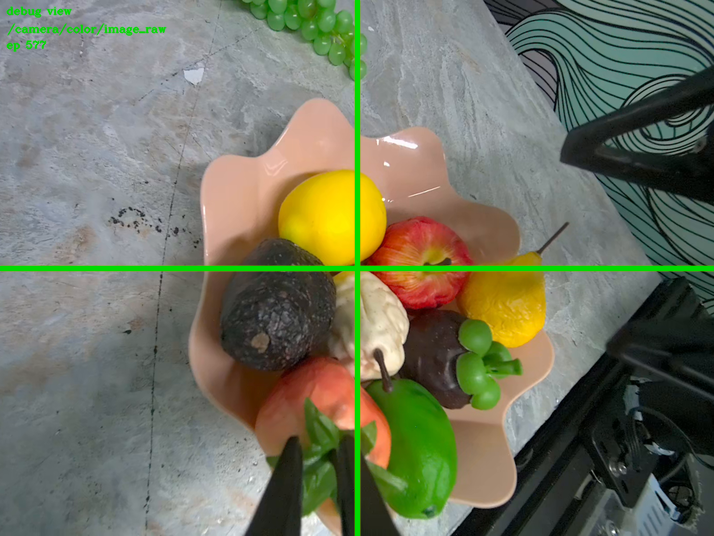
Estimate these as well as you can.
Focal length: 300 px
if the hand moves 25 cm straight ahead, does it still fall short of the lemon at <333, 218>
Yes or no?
no
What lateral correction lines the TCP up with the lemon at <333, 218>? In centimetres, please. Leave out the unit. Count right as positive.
+1.0
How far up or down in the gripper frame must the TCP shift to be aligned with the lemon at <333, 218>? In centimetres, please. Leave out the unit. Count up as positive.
+3.7
